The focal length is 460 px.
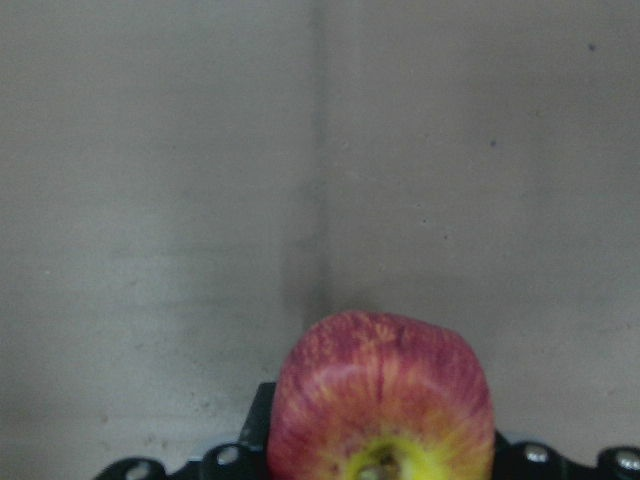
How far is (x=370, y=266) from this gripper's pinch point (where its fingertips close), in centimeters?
5.0

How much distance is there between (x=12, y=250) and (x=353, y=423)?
0.144m

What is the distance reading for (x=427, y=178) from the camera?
0.543 ft

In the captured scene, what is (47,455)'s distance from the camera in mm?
176

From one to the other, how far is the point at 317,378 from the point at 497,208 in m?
0.093

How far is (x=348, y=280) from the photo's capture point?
16.8 cm

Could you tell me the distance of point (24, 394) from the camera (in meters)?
0.175

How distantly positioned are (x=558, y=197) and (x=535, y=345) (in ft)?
0.176

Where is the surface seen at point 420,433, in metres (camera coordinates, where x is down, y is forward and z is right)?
(0.045, 0.108, 0.023)

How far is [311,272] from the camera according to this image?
0.169 metres

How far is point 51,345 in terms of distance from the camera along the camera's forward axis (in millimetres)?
174

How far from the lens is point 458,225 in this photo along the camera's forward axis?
0.545 ft

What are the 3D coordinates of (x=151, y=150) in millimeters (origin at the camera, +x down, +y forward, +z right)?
(-33, 168, -62)

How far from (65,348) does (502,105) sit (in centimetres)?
18.3

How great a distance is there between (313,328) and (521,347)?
0.081 metres

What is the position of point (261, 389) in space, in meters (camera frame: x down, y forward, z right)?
(0.049, 0.153, -0.020)

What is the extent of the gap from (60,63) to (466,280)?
0.547 ft

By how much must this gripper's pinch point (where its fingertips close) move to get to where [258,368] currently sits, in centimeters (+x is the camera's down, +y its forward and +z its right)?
(-1.1, 1.1, -3.5)

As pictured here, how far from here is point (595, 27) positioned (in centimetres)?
16.1

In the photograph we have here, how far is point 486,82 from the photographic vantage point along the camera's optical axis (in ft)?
0.535

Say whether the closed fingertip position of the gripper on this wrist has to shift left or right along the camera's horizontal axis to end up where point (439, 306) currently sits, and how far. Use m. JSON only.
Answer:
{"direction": "right", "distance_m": 0.031}

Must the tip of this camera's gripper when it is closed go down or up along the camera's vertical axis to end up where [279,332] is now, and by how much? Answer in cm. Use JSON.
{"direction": "up", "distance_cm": 2.4}
